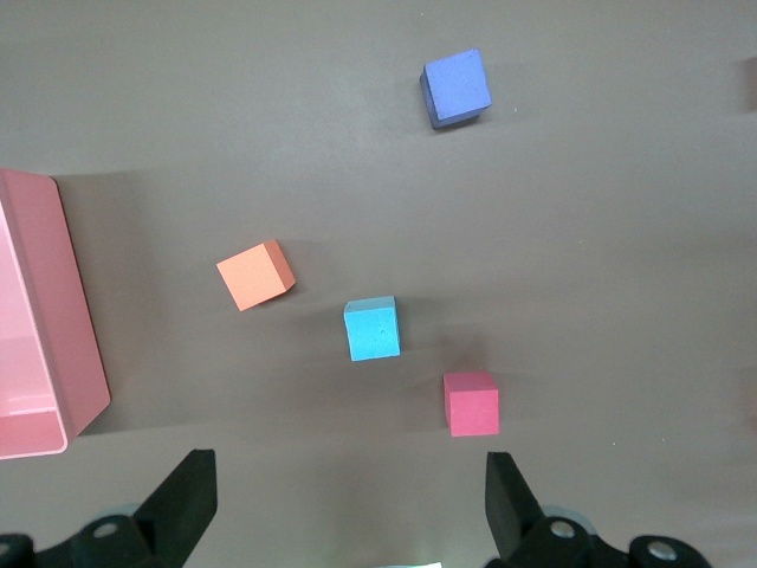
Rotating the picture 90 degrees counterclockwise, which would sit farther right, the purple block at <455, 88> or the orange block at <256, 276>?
The orange block
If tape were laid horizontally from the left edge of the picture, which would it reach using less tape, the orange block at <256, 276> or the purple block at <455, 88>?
The orange block
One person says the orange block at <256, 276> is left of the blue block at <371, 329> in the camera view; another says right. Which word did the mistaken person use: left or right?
Right
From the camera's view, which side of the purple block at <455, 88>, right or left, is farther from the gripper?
Right
